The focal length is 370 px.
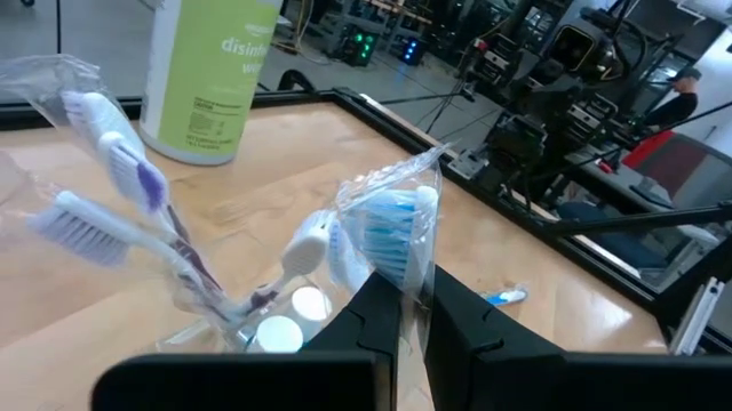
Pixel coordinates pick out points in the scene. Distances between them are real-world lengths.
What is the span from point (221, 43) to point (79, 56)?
2.498m

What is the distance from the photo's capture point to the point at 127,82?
7.041ft

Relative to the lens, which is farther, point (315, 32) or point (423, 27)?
point (423, 27)

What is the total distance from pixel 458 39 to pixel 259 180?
17.852 ft

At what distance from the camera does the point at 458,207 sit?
627mm

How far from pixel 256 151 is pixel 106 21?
10.218ft

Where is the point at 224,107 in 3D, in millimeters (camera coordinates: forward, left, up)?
(378, 148, 104)

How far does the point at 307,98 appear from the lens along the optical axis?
27.32 inches

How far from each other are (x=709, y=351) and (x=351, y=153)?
67.0cm

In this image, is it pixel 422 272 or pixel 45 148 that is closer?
pixel 422 272

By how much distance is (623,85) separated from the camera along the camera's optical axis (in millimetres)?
464

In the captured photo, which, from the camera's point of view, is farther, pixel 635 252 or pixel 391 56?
pixel 391 56

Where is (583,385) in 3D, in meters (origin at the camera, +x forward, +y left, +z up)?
(0.036, -0.021, -0.017)

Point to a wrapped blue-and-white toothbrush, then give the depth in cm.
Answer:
(396, 223), 9.3 cm

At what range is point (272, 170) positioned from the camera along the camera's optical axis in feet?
1.530

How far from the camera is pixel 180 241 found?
16.9 centimetres

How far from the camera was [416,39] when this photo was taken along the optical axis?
523.0cm

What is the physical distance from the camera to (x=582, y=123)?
45.8 centimetres
